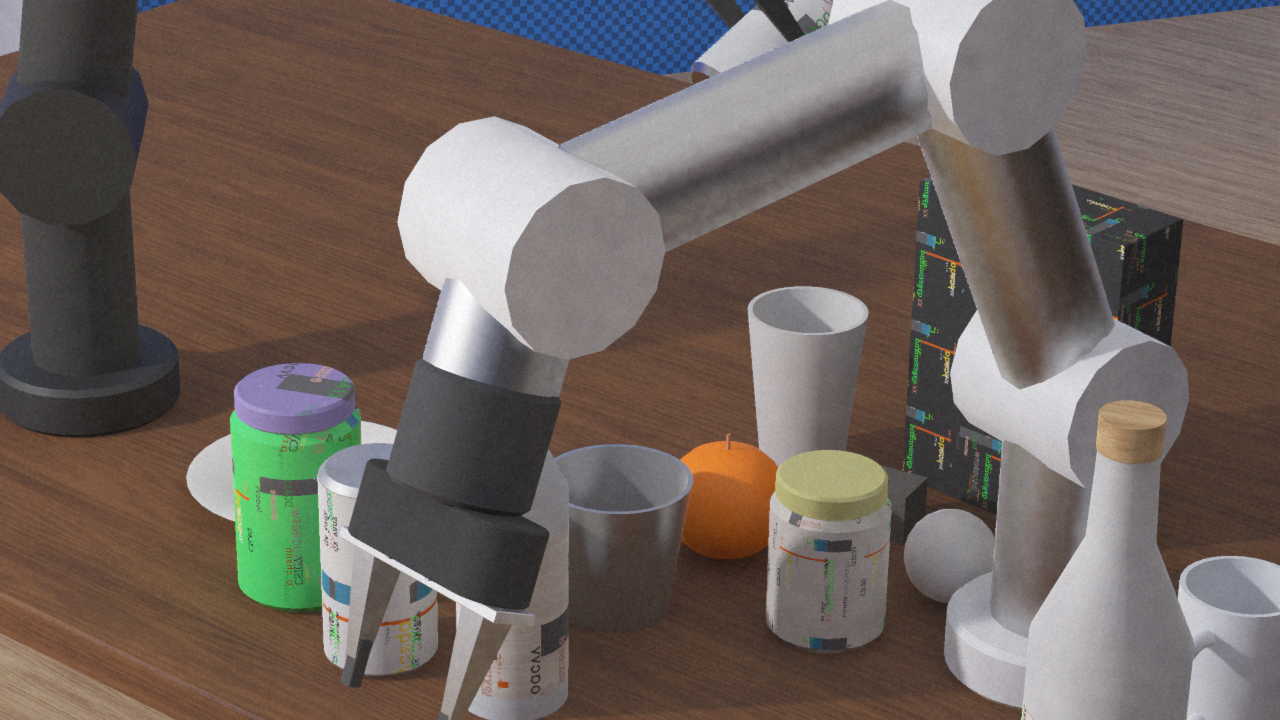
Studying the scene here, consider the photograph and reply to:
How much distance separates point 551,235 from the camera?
1317 mm

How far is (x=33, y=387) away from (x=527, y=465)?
65.2cm

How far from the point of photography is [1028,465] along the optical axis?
158.8 centimetres

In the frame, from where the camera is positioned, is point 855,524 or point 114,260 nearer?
point 855,524

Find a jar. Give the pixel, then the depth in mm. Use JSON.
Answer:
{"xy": [284, 476], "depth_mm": 1668}

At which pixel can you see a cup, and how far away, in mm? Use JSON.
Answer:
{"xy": [805, 367], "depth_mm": 1831}

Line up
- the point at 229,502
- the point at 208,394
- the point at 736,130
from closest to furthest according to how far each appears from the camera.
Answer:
1. the point at 736,130
2. the point at 229,502
3. the point at 208,394

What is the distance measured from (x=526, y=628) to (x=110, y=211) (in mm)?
467

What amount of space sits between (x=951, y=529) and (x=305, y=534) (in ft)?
1.255

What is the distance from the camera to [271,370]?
67.16 inches

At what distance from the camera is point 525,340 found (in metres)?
1.331

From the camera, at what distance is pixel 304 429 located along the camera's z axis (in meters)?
1.659

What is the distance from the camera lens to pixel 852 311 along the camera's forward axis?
187.3 centimetres

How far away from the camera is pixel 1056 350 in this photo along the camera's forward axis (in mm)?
1535

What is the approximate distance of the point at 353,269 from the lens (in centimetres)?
218.7

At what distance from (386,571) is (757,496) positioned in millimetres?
380

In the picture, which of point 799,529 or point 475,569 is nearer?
point 475,569

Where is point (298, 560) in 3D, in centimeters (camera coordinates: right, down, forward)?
(-20.1, 11.8, 169.1)

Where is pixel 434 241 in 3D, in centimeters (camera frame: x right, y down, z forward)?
(-9.7, -5.6, 135.9)
